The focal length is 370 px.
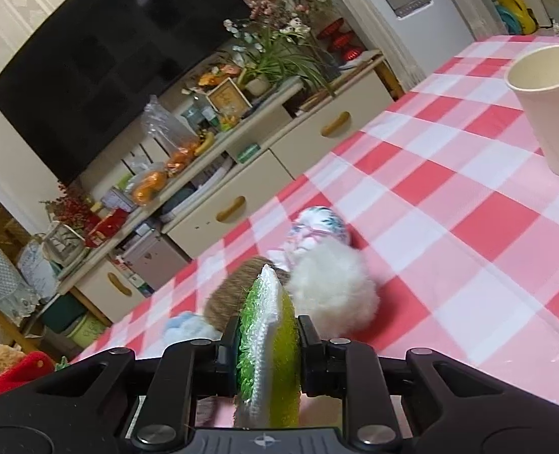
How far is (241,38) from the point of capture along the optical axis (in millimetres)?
1372

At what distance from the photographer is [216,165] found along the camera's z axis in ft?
4.553

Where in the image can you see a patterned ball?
(319, 228)

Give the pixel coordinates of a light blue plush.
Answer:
(185, 326)

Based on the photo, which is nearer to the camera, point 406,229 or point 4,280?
point 406,229

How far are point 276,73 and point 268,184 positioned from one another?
0.427 meters

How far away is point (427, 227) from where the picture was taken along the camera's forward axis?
27.5 cm

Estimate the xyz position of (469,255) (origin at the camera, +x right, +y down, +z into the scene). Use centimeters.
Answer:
(12.4, 1.8, 22.5)

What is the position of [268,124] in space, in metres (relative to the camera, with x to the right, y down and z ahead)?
(-0.037, -0.371, 1.345)

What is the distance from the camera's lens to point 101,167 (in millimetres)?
1525

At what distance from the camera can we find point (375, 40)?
123.7 centimetres

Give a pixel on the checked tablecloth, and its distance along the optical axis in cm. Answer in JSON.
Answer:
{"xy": [516, 268], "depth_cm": 19.1}

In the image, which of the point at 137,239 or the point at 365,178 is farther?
the point at 137,239

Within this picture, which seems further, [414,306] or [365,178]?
[365,178]

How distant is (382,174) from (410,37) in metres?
1.041

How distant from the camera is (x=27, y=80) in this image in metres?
1.290

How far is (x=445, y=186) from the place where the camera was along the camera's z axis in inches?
11.68

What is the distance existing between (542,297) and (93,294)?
1.614 meters

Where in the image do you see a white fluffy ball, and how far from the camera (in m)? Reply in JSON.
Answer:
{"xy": [334, 291], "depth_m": 0.224}

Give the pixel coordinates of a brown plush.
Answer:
(234, 294)

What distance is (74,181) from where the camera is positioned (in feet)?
5.003

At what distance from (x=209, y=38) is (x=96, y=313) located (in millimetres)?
1258
